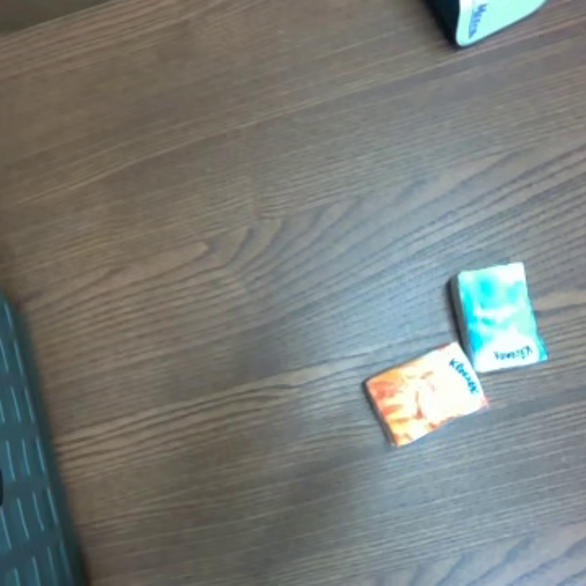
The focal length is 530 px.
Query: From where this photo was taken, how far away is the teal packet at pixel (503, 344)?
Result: The teal packet at pixel (503, 344) is at a depth of 37.5 cm.
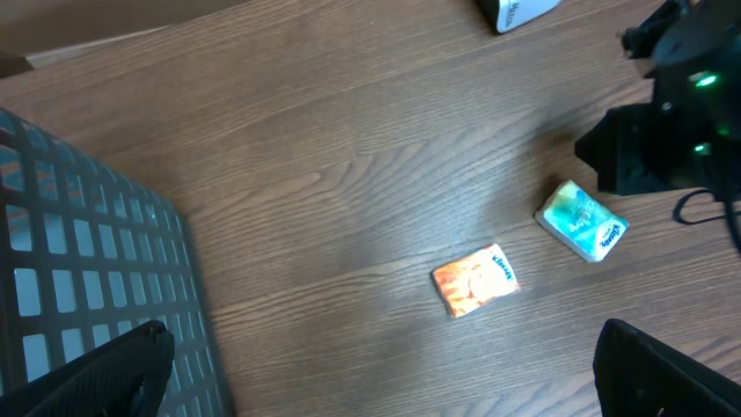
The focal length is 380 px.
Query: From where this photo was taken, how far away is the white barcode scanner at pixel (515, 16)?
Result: The white barcode scanner at pixel (515, 16) is at a depth of 42.6 cm.
